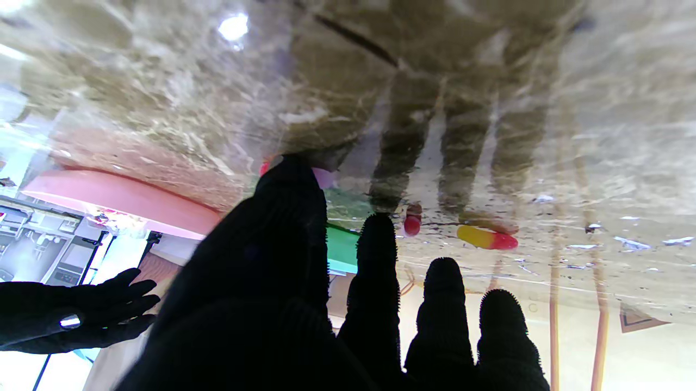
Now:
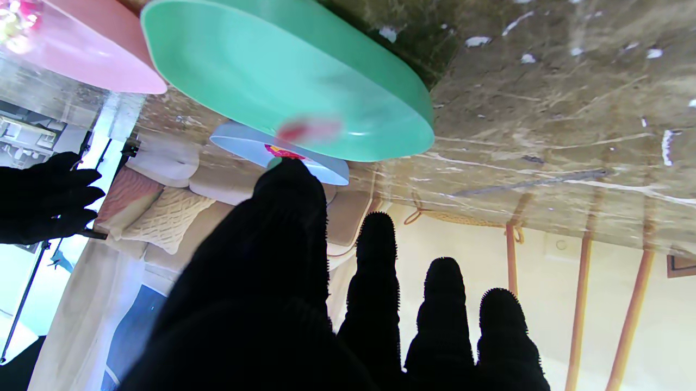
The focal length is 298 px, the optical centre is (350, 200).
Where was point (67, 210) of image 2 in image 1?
[131, 316]
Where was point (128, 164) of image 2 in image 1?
[151, 250]
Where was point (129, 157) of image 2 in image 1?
[153, 244]
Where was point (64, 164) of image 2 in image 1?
[128, 280]
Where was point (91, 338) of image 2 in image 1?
out of view
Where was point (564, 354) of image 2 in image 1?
out of view
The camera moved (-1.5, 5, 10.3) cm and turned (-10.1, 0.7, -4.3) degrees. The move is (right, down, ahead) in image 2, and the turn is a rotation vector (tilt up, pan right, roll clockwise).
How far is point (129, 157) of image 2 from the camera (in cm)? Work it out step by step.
In image 1: (153, 244)
Lens distortion: small
With the camera's turn undone = (153, 244) rotated by (10.1, -0.7, 4.3) degrees = (148, 176)
Shift in x = 148 - 129 = 19 px
Pixels from centre = 148 - 350 = -202 px
Depth = (focal length · move right - pixels from centre · move ahead) / shift = (298 · (-1.5) - (-202) · 10.3) / 19 = (-447 - (-2080.6)) / 19 = 1633.6 / 19 = 86.0 cm
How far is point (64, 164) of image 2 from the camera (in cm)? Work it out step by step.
In image 1: (128, 280)
Lens distortion: small
With the camera's turn undone = (128, 280) rotated by (10.1, -0.7, 4.3) degrees = (125, 210)
Shift in x = 125 - 64 = 61 px
Pixels from centre = 125 - 350 = -225 px
Depth = (focal length · move right - pixels from centre · move ahead) / shift = (298 · (-1.5) - (-225) · 10.3) / 61 = (-447 - (-2317.5)) / 61 = 1870.5 / 61 = 30.7 cm
